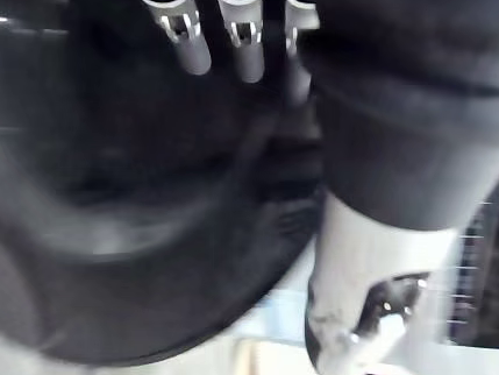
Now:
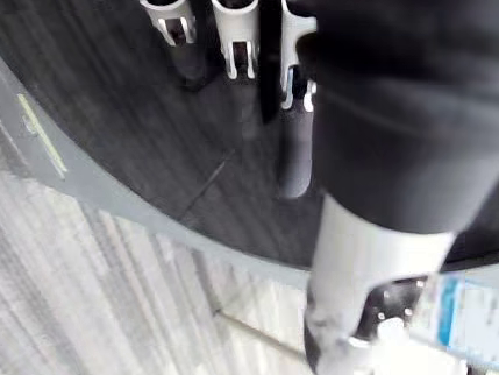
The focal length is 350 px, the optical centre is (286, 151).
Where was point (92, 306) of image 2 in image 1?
out of view
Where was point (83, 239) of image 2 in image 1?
out of view
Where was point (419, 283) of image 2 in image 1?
on the gripper
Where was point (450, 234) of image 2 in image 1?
on the gripper
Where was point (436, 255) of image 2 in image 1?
on the gripper
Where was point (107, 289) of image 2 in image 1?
out of view
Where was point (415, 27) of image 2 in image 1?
on the gripper
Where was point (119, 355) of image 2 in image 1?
out of view
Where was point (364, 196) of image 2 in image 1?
on the gripper
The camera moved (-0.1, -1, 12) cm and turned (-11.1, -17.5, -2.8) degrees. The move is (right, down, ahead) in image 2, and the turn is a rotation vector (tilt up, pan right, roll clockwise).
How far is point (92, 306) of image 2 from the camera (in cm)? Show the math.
Same point in image 1: out of view, so can't triangulate
Depth by eye ≈ 61.4 cm
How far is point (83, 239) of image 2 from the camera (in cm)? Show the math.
Same point in image 1: out of view, so can't triangulate
Depth by eye ≈ 58.1 cm
